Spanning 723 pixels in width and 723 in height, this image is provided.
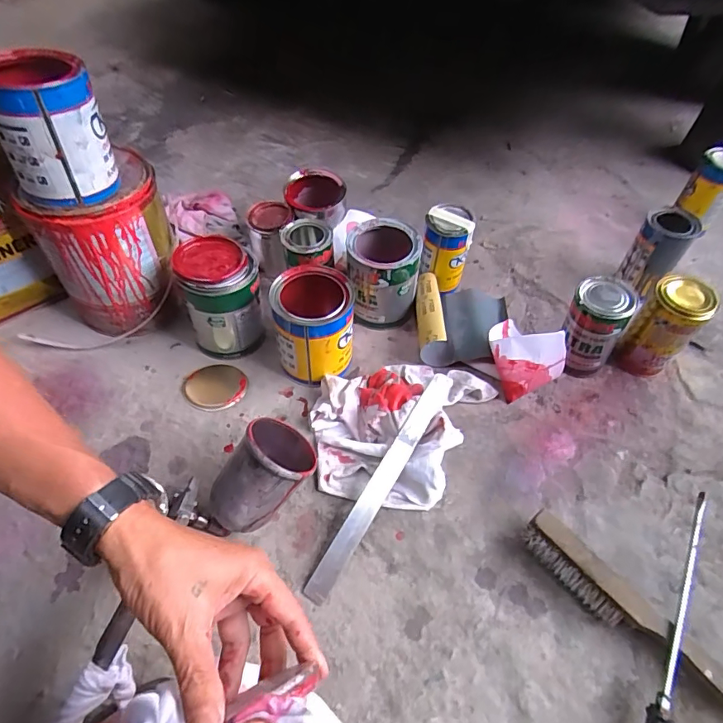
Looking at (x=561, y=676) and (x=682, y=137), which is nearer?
(x=561, y=676)

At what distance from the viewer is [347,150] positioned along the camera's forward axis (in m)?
0.953

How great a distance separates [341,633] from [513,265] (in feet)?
2.000

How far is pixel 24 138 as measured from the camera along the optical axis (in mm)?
461

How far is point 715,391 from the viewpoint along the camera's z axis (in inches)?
25.33

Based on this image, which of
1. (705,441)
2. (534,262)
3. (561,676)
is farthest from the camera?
(534,262)

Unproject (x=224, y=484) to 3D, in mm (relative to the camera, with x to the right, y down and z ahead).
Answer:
(-140, 125, 483)

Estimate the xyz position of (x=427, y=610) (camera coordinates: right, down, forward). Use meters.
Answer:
(0.069, 0.259, 0.494)

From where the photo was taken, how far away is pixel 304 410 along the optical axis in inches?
24.93

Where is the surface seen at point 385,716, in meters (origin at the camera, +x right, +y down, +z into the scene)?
(0.023, 0.335, 0.446)

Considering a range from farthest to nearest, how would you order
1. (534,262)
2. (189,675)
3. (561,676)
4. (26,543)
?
(534,262)
(26,543)
(561,676)
(189,675)

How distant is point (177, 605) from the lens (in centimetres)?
28.1

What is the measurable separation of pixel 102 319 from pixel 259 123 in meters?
0.557

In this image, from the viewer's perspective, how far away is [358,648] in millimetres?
478

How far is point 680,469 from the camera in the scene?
580 millimetres

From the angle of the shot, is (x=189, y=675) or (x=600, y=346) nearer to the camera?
(x=189, y=675)

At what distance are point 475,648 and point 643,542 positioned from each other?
0.729 ft

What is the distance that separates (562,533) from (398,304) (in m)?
0.362

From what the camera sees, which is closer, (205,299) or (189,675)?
(189,675)

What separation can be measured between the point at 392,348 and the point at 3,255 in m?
0.526

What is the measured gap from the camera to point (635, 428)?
0.622m

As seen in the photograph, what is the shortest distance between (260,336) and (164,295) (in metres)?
0.143

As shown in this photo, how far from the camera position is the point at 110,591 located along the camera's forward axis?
49.8 cm
